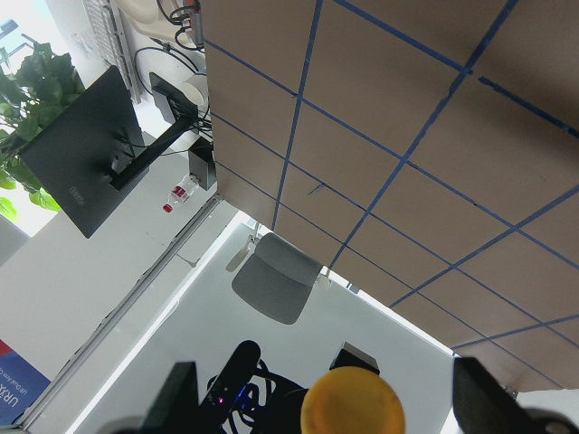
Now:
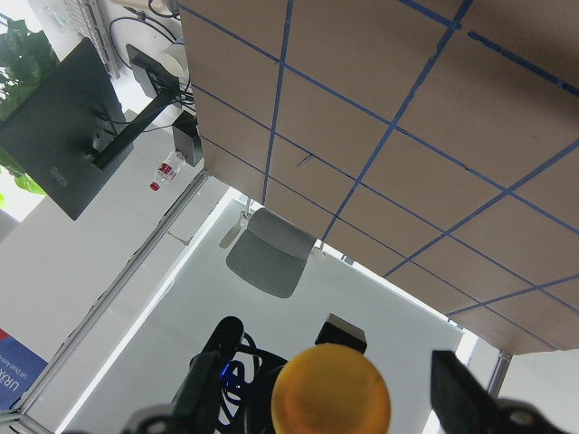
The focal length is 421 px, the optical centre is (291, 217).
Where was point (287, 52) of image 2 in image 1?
[305, 88]
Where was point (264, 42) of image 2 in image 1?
[283, 78]
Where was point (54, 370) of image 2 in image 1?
[58, 387]
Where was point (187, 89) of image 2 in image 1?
[205, 117]
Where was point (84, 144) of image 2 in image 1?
[104, 165]
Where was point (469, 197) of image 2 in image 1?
[477, 232]
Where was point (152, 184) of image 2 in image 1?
[165, 206]
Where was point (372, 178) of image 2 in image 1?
[382, 209]
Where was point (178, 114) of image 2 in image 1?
[195, 140]
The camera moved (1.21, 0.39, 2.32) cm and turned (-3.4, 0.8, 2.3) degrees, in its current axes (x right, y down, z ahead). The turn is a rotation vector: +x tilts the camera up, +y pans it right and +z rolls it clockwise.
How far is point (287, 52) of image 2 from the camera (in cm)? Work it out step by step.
In image 1: (305, 88)
Lens distortion: small
With the camera's turn undone = (305, 88) rotated by (3.4, -0.8, -2.3) degrees = (294, 60)
Disparity in y = 60 - 52 = 8 px, too small to triangulate
Depth by eye ≈ 76.7 cm
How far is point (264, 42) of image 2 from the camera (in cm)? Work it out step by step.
In image 1: (283, 78)
Lens distortion: small
With the camera's turn undone = (283, 78) rotated by (3.4, -0.8, -2.3) degrees = (271, 50)
Disparity in y = 50 - 42 = 8 px, too small to triangulate
Depth by eye ≈ 77.9 cm
